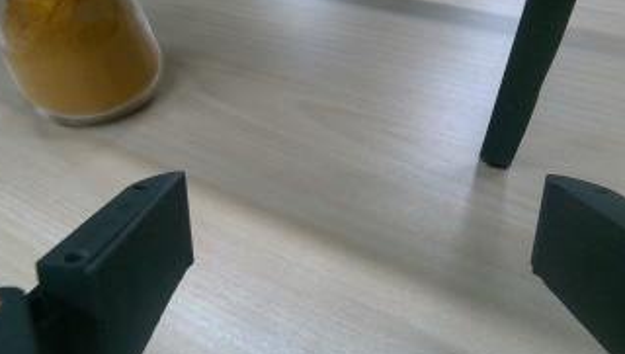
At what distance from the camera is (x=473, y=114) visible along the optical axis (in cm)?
20.6

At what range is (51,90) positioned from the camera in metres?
0.20

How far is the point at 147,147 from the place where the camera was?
199 millimetres

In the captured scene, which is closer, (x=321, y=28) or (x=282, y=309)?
(x=282, y=309)

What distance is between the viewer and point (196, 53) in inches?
10.14

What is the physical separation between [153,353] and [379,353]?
0.07 m

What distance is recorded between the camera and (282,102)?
0.22 m

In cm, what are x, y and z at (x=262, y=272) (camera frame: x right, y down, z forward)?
(-1.7, 3.3, 14.9)

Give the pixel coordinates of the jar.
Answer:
(75, 24)

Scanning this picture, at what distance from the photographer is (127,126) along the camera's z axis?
211 millimetres

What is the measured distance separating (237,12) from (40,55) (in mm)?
143

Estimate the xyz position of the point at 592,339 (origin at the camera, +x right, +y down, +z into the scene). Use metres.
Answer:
(0.086, 0.050, 0.129)

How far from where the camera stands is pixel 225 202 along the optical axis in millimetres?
173

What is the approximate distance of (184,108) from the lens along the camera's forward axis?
0.22m

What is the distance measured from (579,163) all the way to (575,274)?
118mm

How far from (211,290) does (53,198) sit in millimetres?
86

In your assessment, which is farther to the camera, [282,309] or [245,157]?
[245,157]

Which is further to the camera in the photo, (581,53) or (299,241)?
(581,53)
